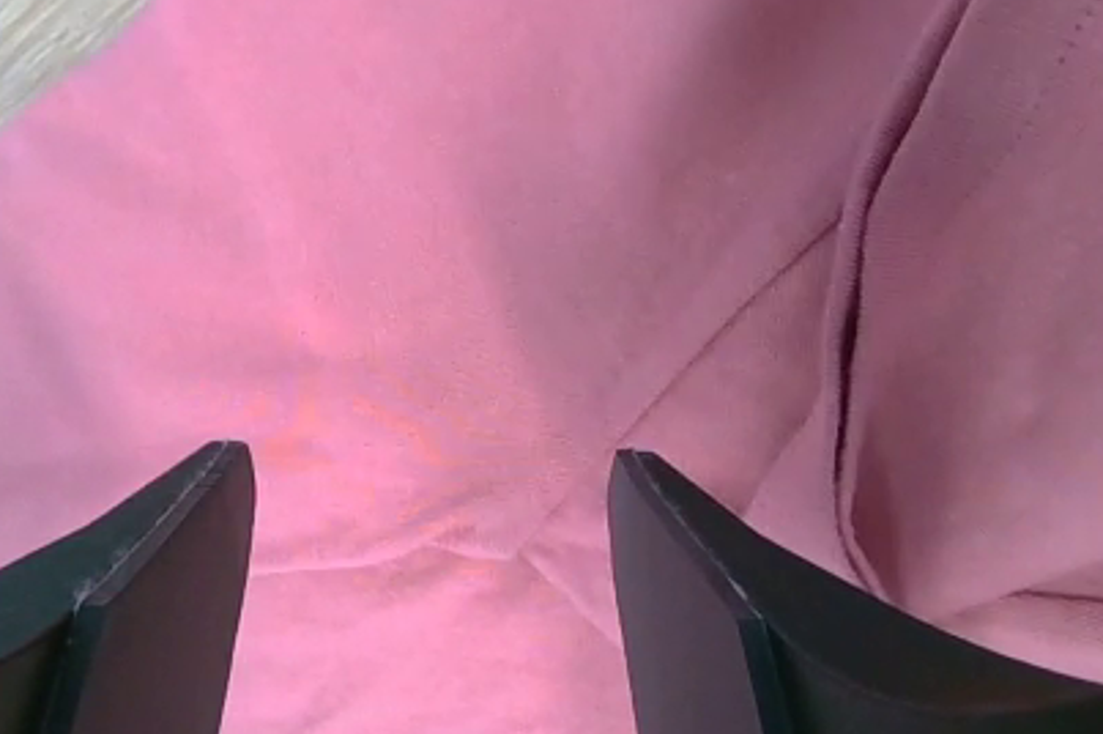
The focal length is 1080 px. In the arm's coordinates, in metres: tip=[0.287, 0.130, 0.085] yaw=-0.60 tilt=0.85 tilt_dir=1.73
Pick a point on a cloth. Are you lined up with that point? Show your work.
Cloth: pixel (784, 91)
Where the gripper would land if lowered vertically: (638, 370)
Error right in the picture ≈ 0.022 m
Error up in the picture ≈ 0.051 m
Picture right, in the arm's axes = (cos(yaw), sin(yaw)) = (cos(-0.60), sin(-0.60)) = (0.825, -0.565)
Picture up, in the arm's axes = (-sin(yaw), cos(yaw)) = (0.565, 0.825)
Move = error right × picture right + error up × picture up = 0.022 × (0.825, -0.565) + 0.051 × (0.565, 0.825) = (0.047, 0.030) m
Goal = tip + move = (0.287, 0.130) + (0.047, 0.030) = (0.334, 0.160) m
Distance to move = √(0.047² + 0.030²) = 0.056 m
Lined up (within 0.02 m)? 0.056 ≥ 0.02, so no
